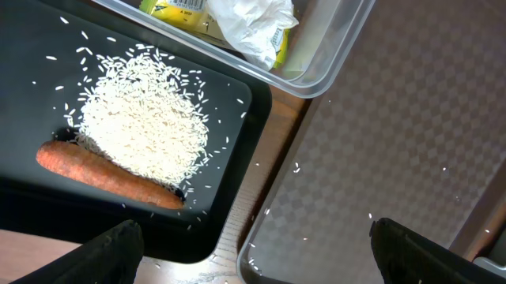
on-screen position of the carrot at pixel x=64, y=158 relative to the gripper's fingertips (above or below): above
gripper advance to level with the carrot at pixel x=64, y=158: 110 mm
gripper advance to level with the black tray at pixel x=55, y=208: 115 mm
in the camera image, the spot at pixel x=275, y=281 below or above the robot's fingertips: below
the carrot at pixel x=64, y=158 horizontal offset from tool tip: left by 155 mm
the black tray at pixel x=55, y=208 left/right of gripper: left
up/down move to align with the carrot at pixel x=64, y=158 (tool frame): down by 31 mm
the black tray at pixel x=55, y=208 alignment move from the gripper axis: left by 186 mm / down by 88 mm
